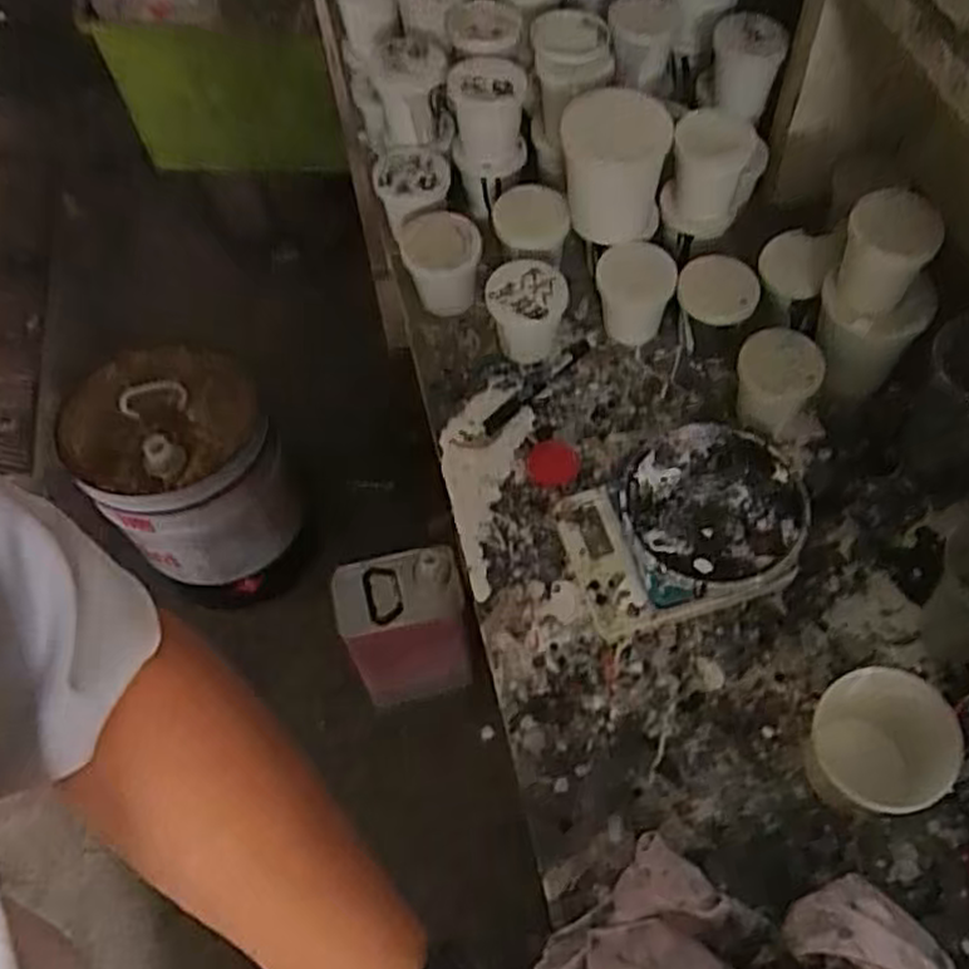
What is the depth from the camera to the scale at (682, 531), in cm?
71.6
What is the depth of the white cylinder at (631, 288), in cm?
80.9
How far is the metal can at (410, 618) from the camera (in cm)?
125.8
